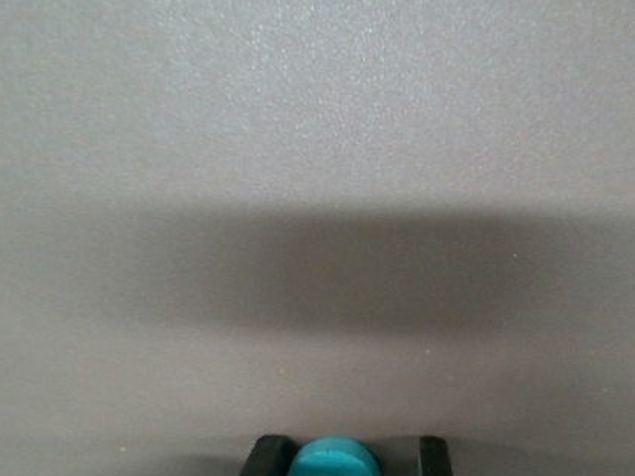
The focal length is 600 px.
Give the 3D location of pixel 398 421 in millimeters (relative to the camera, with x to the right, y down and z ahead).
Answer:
(21, 48, 153)

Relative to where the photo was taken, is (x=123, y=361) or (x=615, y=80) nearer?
(x=615, y=80)

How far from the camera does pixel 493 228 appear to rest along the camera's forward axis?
0.144m

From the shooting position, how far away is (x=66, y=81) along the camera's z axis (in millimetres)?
148

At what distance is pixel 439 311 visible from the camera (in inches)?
5.84

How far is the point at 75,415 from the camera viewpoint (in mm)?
161

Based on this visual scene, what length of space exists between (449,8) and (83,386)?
131mm

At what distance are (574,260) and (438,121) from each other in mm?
49

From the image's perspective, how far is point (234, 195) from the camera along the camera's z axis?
14.9 centimetres

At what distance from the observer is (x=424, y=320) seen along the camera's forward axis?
0.149m

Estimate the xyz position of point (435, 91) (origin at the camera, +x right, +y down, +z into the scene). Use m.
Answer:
(0.028, -0.035, 0.140)

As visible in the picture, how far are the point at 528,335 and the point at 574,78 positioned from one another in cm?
6.5

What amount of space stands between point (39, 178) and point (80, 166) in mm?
11

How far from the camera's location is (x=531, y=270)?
0.474ft

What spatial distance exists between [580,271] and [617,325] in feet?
0.058

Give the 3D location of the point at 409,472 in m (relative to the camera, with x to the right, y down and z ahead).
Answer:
(0.025, 0.063, 0.156)

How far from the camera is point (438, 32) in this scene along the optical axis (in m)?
0.138

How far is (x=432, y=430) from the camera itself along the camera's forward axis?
0.502 ft

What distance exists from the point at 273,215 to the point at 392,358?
0.156 feet
